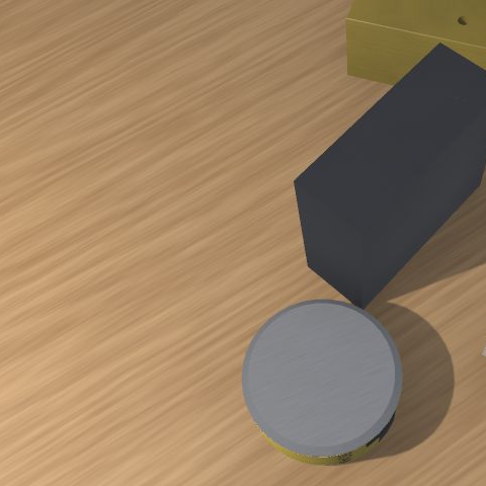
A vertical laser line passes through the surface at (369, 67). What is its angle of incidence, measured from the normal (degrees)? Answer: 90
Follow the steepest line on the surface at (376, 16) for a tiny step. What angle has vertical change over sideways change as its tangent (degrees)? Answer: 0
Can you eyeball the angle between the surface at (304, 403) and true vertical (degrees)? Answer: 90
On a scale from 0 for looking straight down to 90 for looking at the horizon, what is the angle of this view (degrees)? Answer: 28
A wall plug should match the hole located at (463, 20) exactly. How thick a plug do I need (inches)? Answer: 0.3
